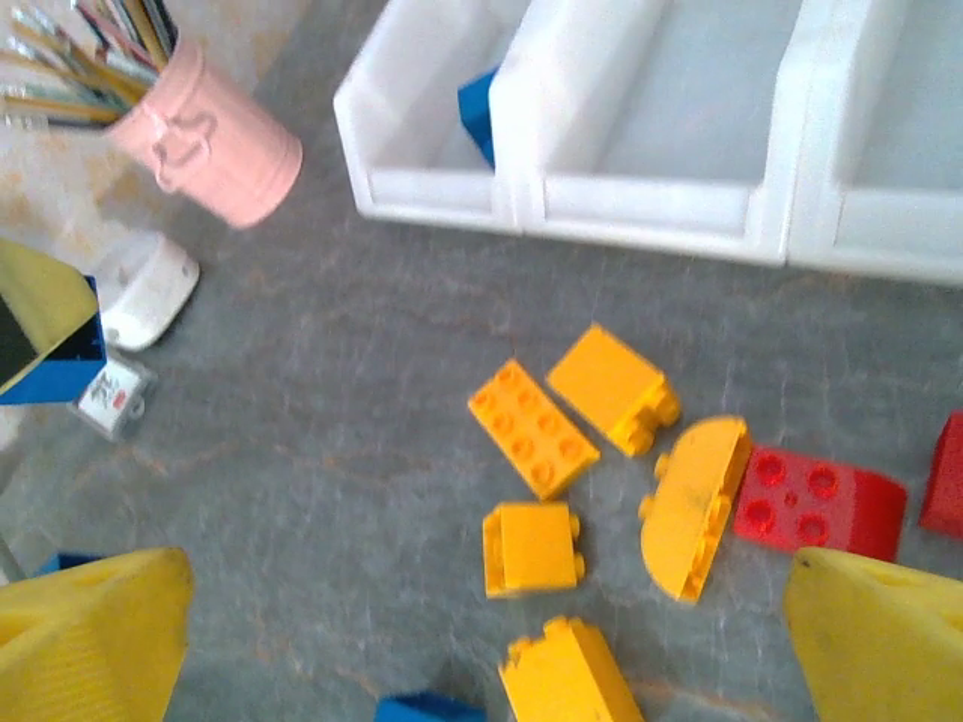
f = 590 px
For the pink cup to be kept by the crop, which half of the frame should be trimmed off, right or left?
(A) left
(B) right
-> (B) right
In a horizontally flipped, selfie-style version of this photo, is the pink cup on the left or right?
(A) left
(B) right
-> (B) right
